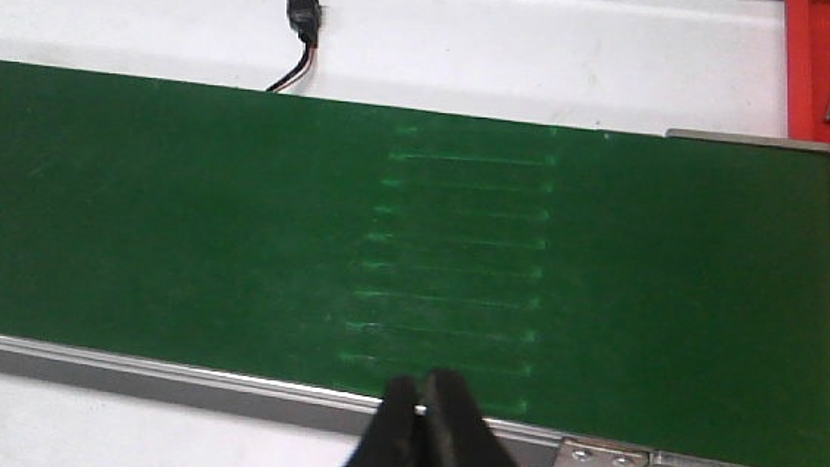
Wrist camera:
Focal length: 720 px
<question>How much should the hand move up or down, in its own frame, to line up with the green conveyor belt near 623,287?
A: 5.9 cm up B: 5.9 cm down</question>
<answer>B</answer>
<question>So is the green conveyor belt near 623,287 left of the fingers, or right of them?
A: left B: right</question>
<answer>B</answer>
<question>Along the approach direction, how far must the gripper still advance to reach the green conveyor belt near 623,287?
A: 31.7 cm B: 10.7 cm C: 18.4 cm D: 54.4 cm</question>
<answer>C</answer>
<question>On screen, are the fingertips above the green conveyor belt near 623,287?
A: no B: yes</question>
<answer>A</answer>
